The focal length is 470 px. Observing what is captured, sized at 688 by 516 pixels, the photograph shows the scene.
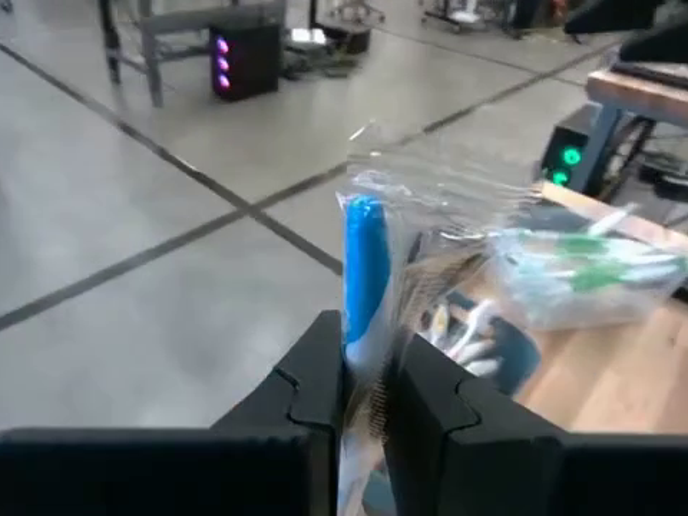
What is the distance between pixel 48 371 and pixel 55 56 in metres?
3.381

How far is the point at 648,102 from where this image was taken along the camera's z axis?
4.646 feet

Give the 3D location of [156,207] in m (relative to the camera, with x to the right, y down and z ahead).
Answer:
(-0.895, -0.243, 2.167)

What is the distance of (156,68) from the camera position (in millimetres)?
2997

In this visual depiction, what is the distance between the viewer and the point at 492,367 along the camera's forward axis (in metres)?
0.434

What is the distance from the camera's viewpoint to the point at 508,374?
16.93 inches

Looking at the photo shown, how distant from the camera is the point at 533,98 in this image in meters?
3.980

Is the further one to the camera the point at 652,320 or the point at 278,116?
the point at 278,116

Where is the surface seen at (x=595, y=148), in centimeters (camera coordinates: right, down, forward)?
(83.7, -36.6, 159.7)

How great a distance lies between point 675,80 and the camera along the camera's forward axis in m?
1.462

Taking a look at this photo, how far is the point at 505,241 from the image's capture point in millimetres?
573

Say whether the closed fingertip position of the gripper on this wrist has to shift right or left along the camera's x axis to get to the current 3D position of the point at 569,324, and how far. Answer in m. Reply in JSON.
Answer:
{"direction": "right", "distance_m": 0.258}

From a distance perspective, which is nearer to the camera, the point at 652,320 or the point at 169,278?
the point at 652,320

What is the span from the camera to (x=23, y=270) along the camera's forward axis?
1.728 metres

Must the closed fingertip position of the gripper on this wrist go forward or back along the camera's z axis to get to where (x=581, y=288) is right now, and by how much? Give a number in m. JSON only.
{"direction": "forward", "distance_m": 0.437}

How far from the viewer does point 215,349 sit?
5.051 ft

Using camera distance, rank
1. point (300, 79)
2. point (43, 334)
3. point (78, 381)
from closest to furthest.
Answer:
point (78, 381), point (43, 334), point (300, 79)

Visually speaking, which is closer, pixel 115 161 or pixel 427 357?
pixel 427 357

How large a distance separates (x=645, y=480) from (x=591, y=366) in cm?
54.2

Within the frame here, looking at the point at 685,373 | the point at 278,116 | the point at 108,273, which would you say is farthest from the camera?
the point at 278,116

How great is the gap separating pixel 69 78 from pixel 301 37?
6.257ft

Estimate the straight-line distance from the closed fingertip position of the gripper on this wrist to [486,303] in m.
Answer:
0.350

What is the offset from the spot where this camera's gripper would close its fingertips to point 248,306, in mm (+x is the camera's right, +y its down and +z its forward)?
(-361, 159, 1608)

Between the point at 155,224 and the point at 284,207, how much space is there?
2.005 feet

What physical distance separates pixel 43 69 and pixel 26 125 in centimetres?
106.0

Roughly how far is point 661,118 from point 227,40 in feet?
8.394

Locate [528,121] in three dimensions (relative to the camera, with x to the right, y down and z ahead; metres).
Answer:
(1.363, -1.018, 3.536)
